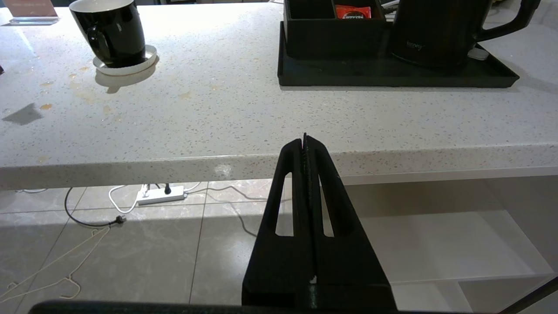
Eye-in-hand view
(1) Hey, which is nearer the camera, the spot at pixel 467,204 or the spot at pixel 109,91?
Solution: The spot at pixel 109,91 is nearer the lens.
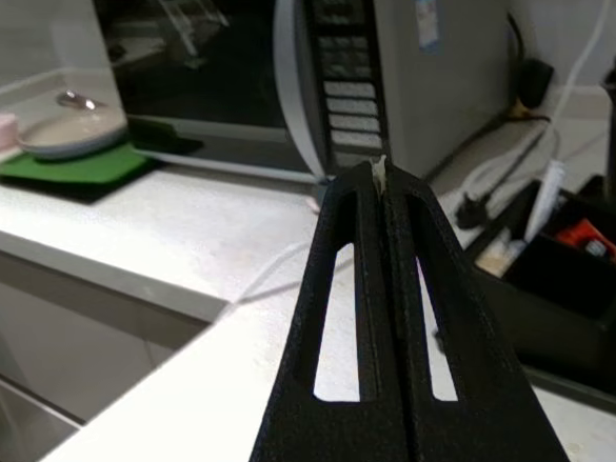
(2) Hey, which is nearer the camera, the spot at pixel 81,155 or the spot at pixel 194,383?
Solution: The spot at pixel 194,383 is nearer the lens.
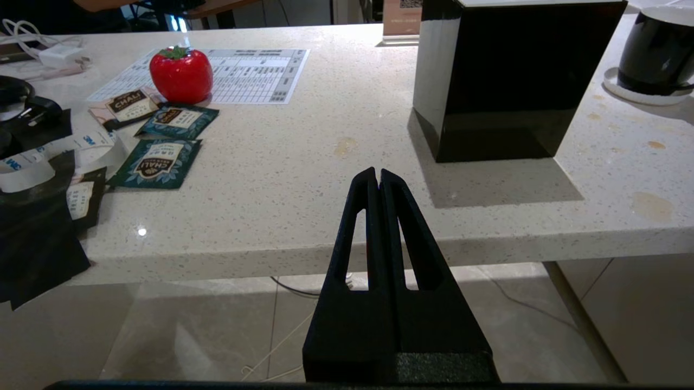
(3) Hey, which is nearer the camera, the spot at pixel 646,222 or the spot at pixel 57,279?
Solution: The spot at pixel 57,279 is nearer the lens.
